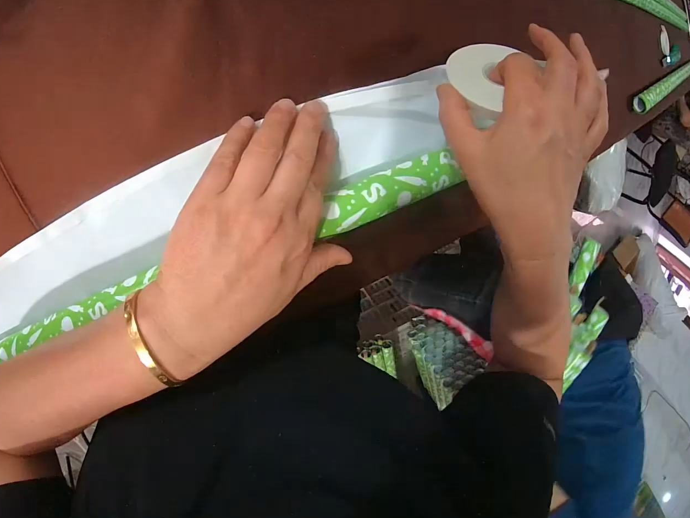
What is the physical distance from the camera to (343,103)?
0.206 meters

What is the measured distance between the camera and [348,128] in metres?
0.218

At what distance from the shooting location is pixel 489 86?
0.627 feet

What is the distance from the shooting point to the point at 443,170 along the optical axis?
234 mm

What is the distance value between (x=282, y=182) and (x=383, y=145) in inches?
3.86

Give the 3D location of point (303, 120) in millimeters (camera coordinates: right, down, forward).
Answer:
(-22, -81, 186)

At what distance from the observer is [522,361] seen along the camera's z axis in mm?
268

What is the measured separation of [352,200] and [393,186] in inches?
1.22

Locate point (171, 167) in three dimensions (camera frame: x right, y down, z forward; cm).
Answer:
(-10.4, -5.7, 18.1)

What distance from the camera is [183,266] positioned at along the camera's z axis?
15.3 centimetres

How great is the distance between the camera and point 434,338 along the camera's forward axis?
0.907 metres

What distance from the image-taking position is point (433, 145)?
24.5 cm

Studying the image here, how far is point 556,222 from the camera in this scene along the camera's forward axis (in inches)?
6.68

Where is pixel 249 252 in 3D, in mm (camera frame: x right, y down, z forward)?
(-47, -3, 160)
